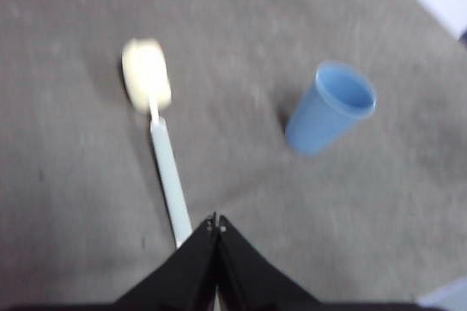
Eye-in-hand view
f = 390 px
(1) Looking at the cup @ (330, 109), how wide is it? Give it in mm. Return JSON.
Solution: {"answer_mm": 72}
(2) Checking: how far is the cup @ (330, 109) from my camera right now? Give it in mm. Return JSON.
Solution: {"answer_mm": 458}
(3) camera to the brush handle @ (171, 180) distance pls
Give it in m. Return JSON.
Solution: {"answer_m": 0.419}
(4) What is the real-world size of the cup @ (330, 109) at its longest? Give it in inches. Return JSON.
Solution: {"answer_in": 4.8}
